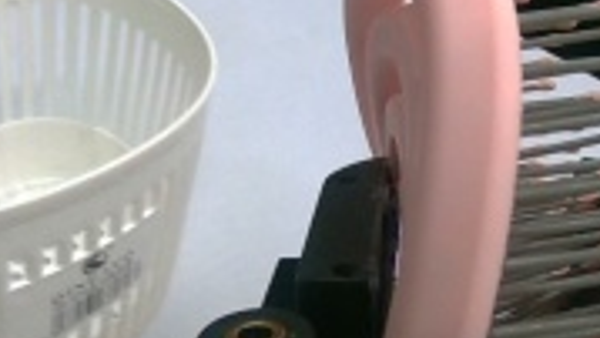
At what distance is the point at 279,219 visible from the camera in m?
0.342

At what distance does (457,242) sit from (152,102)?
239 mm

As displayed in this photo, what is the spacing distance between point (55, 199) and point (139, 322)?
0.091 meters

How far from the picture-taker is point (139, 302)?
24.7cm

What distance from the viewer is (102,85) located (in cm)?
29.9

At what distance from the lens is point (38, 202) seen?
17.8cm

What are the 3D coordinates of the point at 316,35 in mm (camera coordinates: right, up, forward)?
(13, 89, 487)

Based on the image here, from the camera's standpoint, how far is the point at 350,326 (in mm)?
76

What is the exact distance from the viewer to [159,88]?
28.1 cm

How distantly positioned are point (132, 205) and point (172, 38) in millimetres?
81

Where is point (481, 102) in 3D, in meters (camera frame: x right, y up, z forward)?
(0.015, 0.006, 0.060)

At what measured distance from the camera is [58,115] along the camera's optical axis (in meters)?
0.309

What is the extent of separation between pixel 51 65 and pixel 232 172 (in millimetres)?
98

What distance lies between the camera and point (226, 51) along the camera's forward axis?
0.448 m

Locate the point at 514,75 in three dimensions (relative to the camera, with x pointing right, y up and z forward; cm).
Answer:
(1.8, 0.8, 6.1)

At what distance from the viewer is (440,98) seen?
61mm
